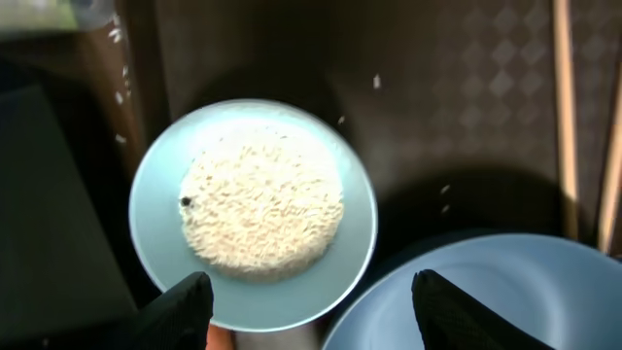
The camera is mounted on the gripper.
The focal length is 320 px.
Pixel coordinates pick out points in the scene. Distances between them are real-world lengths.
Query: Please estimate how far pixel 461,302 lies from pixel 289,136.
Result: 5.0 inches.
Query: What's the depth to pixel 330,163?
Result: 7.3 inches.
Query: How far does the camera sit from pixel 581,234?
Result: 8.0 inches.
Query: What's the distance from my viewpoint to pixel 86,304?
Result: 8.4 inches.
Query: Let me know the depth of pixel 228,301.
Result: 7.0 inches.
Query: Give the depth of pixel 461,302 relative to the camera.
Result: 2.8 inches.
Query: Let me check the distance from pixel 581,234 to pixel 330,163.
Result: 6.7 inches.
